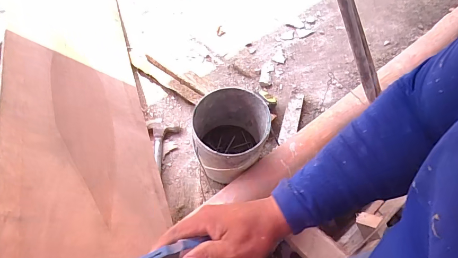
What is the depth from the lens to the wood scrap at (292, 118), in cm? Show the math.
Edges: (297, 93), (285, 142)
Physical span across the view ≈ 14.8 cm
Span in pixels = sqrt((297 - 285)^2 + (142 - 93)^2) = 50 px
Focal length ≈ 310 px
Depth = focal length * physical span / span in pixels = 310 * 14.8 / 50 = 91.8 cm
